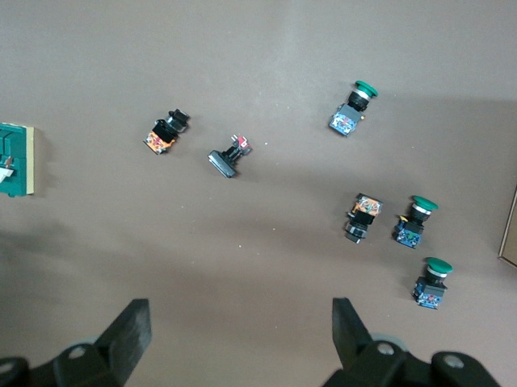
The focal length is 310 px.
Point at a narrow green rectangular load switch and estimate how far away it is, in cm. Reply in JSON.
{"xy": [17, 139], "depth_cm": 51.7}
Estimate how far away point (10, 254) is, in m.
0.602
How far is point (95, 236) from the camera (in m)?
0.577
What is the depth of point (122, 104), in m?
0.519
